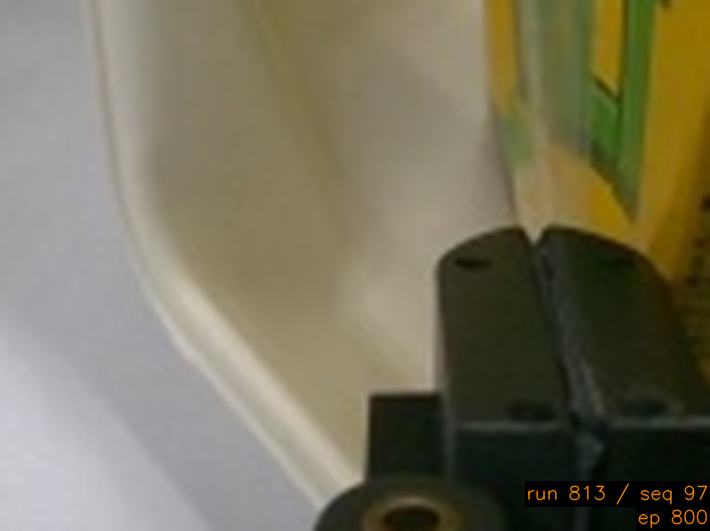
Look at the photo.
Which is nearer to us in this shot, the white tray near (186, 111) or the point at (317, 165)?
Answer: the white tray near (186, 111)
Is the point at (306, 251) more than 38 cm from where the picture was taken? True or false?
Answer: false
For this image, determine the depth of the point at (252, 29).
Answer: 12.5 cm
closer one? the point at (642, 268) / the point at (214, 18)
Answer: the point at (642, 268)
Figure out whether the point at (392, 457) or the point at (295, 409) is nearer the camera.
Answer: the point at (392, 457)
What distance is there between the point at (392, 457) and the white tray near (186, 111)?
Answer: 5.5 cm
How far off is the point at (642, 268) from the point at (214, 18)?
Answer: 5.4 cm
